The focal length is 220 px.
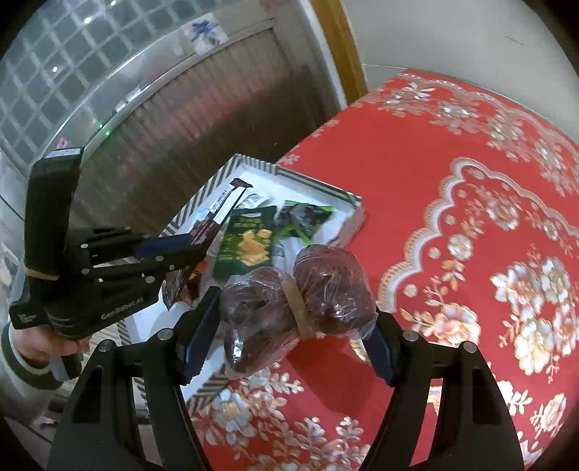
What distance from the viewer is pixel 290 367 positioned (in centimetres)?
17.7

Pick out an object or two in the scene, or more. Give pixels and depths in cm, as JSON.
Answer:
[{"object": "box", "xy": [318, 188], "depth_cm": 24.0}]

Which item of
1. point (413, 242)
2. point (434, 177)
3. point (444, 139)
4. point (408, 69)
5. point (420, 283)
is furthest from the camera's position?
point (408, 69)

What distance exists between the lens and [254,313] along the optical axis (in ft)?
0.28

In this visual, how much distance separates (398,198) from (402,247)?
6.2cm

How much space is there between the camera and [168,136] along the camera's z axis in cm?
37.6

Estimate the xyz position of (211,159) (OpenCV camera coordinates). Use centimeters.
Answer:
(-17.0, -17.6, 46.7)

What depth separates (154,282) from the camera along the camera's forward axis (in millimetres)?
130

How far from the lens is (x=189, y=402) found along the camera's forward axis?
0.507 ft

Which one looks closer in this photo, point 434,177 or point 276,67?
point 434,177

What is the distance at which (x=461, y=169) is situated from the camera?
20.8 cm

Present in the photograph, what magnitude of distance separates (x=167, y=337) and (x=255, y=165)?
0.927 feet

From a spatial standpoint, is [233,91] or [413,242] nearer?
[413,242]

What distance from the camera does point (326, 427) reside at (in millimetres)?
135

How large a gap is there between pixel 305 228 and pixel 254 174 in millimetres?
167

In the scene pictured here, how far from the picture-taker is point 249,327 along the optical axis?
0.08 meters

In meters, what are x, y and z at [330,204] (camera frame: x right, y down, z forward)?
(0.049, -0.037, 0.243)

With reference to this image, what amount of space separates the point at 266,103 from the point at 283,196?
0.33 meters
